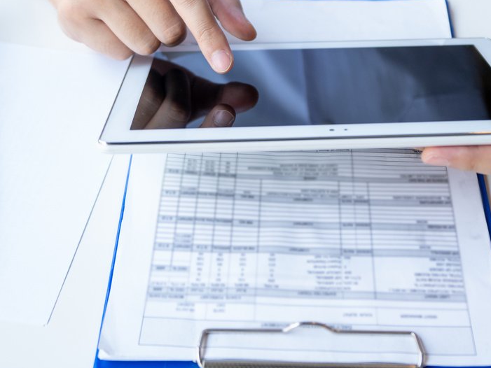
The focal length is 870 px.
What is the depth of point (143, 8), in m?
0.556
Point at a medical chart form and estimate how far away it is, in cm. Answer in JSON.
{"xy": [305, 251], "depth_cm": 49.1}
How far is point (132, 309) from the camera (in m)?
0.465
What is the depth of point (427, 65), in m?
0.543
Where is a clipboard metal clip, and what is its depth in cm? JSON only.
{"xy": [310, 367], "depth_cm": 43.9}
